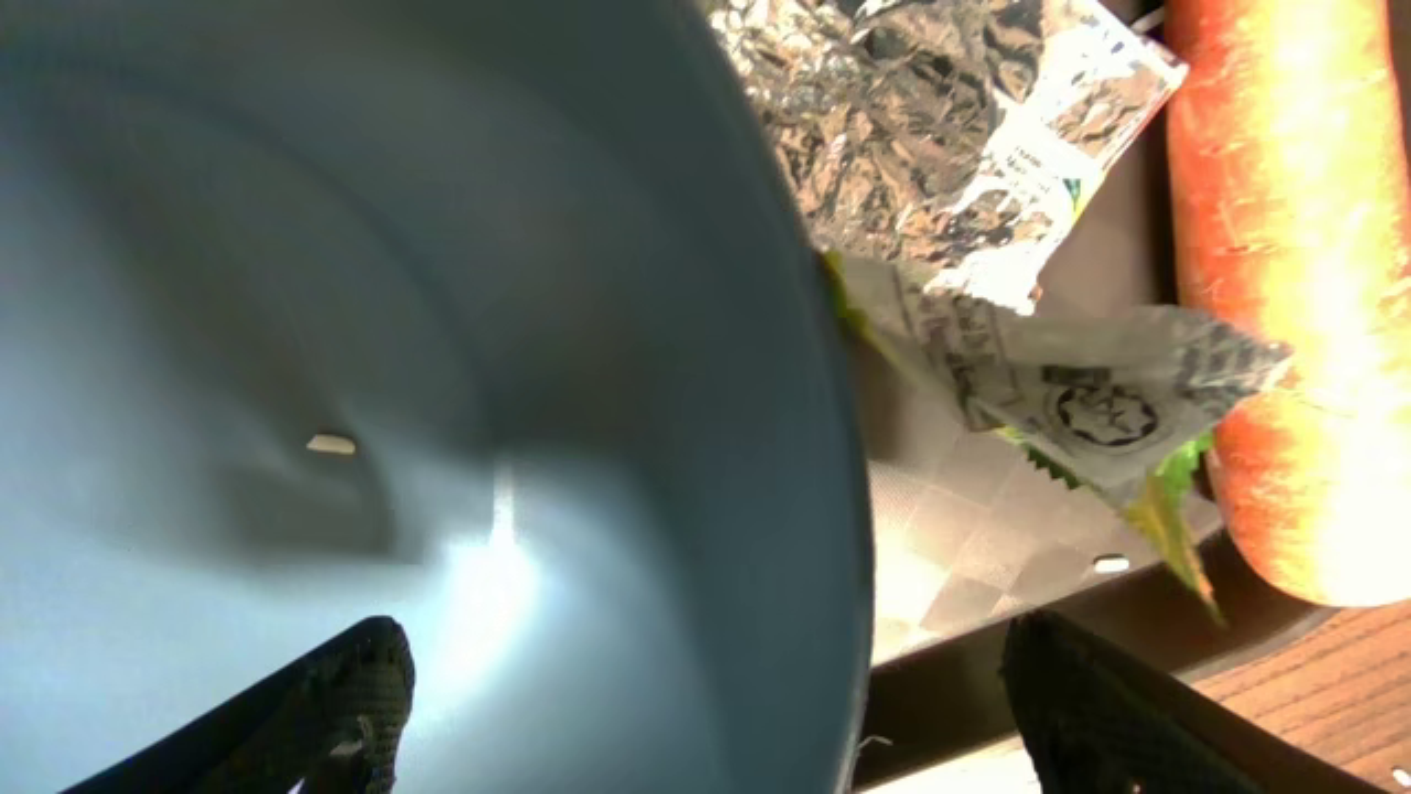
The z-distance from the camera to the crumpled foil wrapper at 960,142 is nine centimetres.
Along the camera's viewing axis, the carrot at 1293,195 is nine centimetres out.
